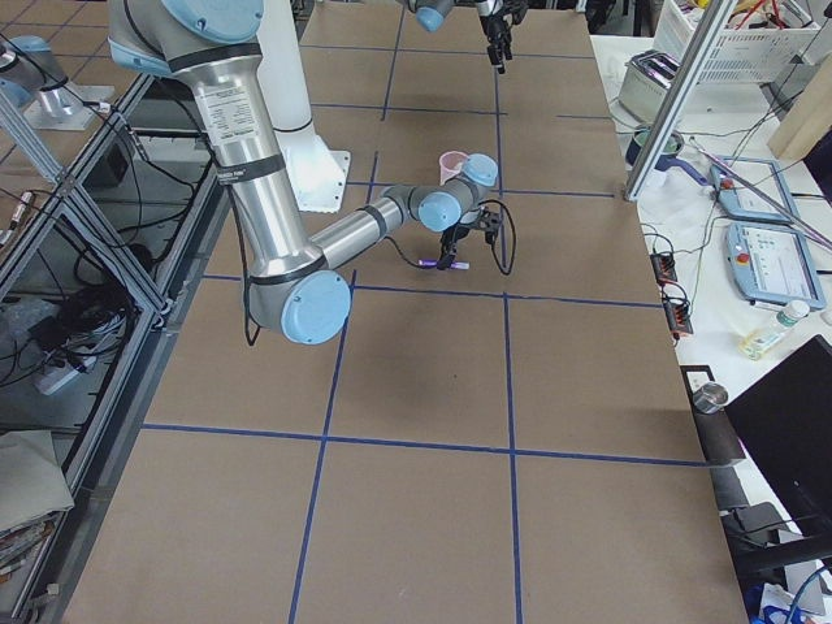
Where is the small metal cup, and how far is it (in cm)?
(710, 398), 108.8 cm
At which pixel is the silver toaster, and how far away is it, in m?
(649, 76), 1.736 m
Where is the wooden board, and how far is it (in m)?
(810, 115), 1.588 m
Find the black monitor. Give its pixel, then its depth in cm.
(784, 420), 85.4 cm
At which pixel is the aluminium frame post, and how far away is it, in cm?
(681, 96), 115.4 cm
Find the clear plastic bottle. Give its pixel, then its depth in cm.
(753, 346), 122.3 cm
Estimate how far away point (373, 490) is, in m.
0.96
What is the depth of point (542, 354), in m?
1.15
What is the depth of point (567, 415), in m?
1.05
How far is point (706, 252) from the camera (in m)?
1.46
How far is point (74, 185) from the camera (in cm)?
159.5
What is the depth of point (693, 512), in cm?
93.6
